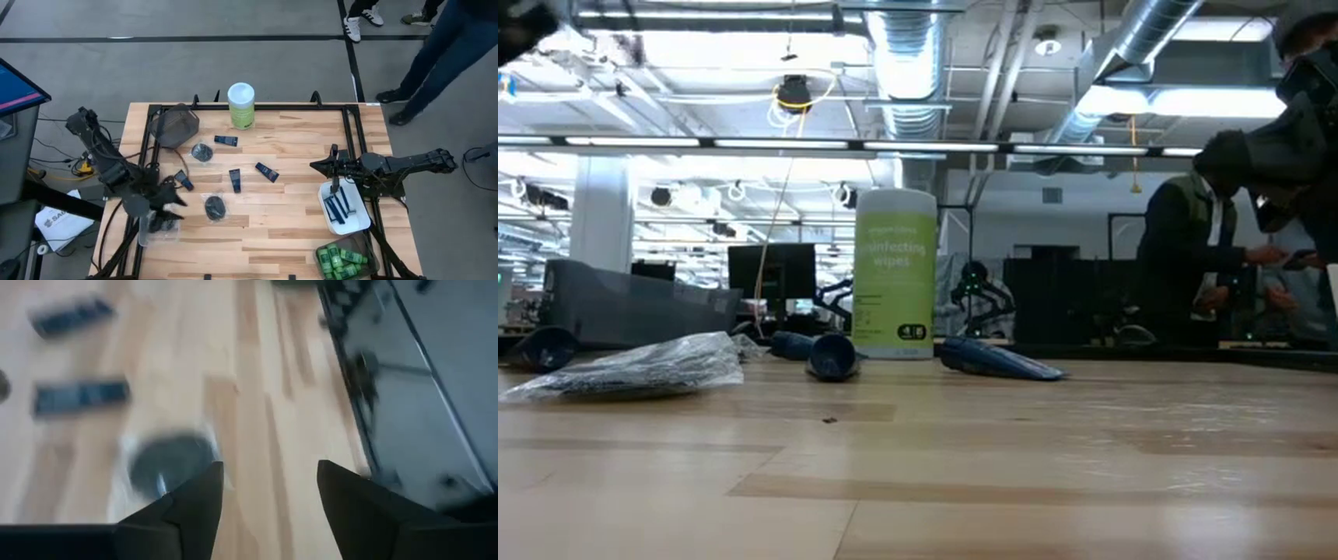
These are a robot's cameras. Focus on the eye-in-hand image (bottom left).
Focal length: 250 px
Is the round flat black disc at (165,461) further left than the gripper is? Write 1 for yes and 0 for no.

1

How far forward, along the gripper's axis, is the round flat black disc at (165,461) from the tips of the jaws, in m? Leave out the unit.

0.171

